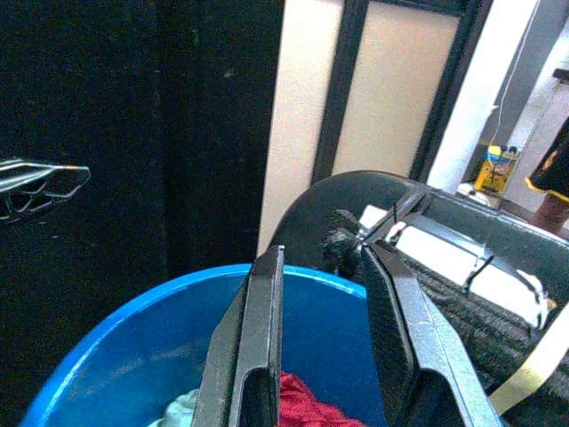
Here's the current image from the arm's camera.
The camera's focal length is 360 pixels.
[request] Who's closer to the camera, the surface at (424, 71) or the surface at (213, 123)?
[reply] The surface at (213, 123)
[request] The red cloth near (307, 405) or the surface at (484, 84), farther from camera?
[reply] The surface at (484, 84)
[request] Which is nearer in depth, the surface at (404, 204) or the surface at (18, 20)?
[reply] The surface at (18, 20)
